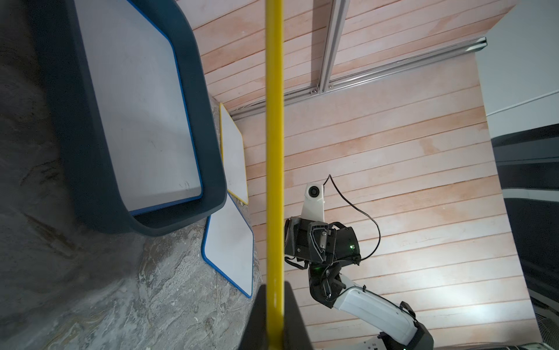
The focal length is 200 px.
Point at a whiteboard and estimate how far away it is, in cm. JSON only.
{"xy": [228, 244], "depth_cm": 51.1}
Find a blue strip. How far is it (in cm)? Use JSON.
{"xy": [204, 257], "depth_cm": 39.2}
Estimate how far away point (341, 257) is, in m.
0.409
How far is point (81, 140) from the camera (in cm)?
17.0
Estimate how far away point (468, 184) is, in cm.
72.8
